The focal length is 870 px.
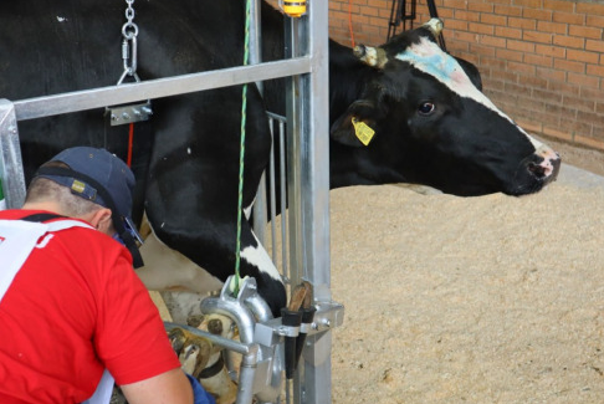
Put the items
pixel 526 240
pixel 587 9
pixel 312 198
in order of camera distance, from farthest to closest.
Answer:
pixel 587 9, pixel 526 240, pixel 312 198

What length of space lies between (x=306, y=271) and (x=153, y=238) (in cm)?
85

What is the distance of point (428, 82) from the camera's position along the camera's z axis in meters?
3.59

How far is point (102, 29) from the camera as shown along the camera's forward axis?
2836 mm

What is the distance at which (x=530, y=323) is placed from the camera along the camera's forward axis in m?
4.23

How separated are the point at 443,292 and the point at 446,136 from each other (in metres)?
1.22

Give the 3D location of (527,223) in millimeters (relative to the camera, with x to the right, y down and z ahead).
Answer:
(1413, 133, 5473)

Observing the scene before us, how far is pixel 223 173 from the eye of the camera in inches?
118

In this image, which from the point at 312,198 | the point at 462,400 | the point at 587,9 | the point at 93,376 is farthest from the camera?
the point at 587,9

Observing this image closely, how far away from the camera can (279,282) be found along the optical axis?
3096mm

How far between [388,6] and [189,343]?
650 cm

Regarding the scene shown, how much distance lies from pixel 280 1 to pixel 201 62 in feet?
2.11

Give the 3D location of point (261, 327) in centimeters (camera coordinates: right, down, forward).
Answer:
(-11, 35, 244)

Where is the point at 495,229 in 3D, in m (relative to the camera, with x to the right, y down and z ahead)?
(1.20, 0.17, 5.40)

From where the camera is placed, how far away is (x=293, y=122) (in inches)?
103

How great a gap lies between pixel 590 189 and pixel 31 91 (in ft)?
14.1

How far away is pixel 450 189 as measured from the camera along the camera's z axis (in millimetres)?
3809

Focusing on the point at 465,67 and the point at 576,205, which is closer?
the point at 465,67

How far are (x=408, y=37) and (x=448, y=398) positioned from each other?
4.99ft

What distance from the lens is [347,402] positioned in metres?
3.64

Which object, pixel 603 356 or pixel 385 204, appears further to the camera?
pixel 385 204

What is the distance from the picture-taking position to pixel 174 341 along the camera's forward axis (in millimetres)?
2378

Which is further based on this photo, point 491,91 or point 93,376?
point 491,91
